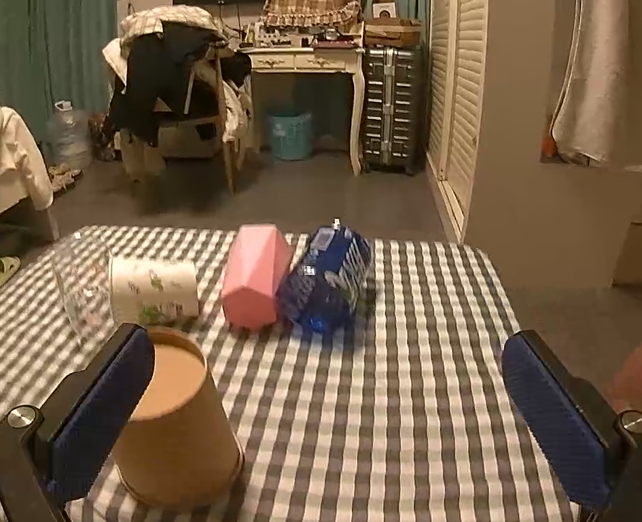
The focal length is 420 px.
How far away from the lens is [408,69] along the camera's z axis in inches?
80.00

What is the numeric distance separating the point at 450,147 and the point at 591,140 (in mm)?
891

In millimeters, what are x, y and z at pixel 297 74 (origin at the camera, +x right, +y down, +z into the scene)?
(-157, -1182, 2487)

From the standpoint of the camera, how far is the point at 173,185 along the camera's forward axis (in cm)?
216.7

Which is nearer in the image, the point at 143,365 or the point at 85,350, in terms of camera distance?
the point at 143,365

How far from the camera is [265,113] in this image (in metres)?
2.582

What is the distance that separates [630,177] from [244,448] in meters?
1.367

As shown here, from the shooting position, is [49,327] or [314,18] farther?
[314,18]

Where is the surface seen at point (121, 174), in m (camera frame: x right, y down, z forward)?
(-1.240, -0.505, 2.349)

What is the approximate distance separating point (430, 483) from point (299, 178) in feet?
7.033

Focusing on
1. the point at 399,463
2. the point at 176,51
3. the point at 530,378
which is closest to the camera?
the point at 530,378

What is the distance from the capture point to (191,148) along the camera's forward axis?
7.826ft

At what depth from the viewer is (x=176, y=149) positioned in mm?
2401

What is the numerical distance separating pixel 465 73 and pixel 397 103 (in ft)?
2.218

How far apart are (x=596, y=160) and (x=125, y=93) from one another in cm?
178.4

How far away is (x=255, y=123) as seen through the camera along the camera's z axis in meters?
2.650

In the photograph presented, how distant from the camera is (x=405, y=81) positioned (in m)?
2.064

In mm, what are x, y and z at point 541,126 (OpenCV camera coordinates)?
(632, -369, 1037)

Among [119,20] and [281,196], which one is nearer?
[281,196]

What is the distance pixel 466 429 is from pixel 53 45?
3.896m

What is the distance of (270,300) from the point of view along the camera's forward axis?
36.3 cm

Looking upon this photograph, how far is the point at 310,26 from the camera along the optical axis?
2.166m

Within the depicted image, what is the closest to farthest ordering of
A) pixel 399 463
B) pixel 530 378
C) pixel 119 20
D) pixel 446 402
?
1. pixel 530 378
2. pixel 399 463
3. pixel 446 402
4. pixel 119 20
